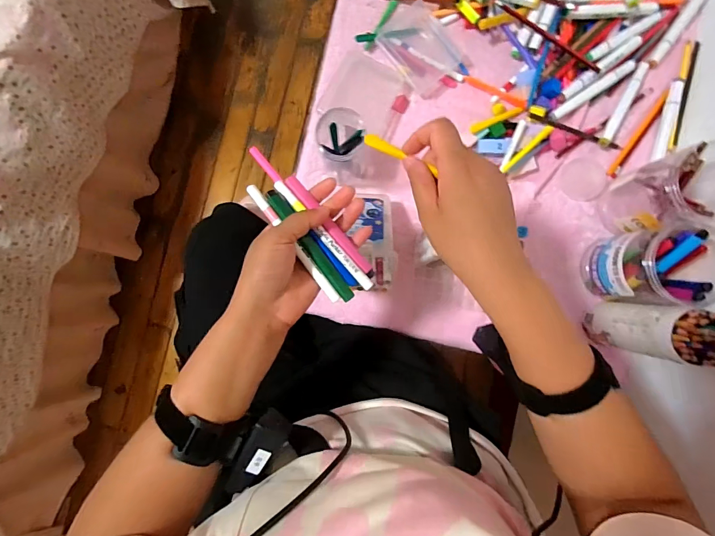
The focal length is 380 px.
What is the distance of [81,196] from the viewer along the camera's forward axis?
80.4 cm

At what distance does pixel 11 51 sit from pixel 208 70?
0.545 m

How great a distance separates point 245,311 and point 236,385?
0.205ft

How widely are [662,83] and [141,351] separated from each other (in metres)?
1.376

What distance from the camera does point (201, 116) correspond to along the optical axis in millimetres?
1129

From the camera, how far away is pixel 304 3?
1.182m

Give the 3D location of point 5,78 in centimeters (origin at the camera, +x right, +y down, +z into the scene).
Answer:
(-61.1, -33.0, 65.3)

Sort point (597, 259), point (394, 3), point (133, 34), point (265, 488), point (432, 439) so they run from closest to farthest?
point (265, 488)
point (432, 439)
point (597, 259)
point (394, 3)
point (133, 34)

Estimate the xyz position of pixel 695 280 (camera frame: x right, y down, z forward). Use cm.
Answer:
(44.4, 1.6, 49.3)

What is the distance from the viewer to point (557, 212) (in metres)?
0.593

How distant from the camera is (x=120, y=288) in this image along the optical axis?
106.6 cm

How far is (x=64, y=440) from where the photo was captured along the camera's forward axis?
0.940 metres

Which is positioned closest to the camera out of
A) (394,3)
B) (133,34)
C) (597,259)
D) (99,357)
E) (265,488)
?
(265,488)

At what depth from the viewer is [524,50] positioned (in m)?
0.580

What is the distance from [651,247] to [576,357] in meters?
0.254

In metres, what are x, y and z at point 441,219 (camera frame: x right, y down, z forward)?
(0.065, -0.037, 0.289)

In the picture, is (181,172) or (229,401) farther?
(181,172)

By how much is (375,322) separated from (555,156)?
0.379 metres

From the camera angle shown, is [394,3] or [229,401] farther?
[394,3]

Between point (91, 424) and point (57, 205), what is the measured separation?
2.161 feet

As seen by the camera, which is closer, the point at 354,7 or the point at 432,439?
the point at 432,439

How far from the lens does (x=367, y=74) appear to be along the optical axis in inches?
22.99

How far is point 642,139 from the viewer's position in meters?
0.596
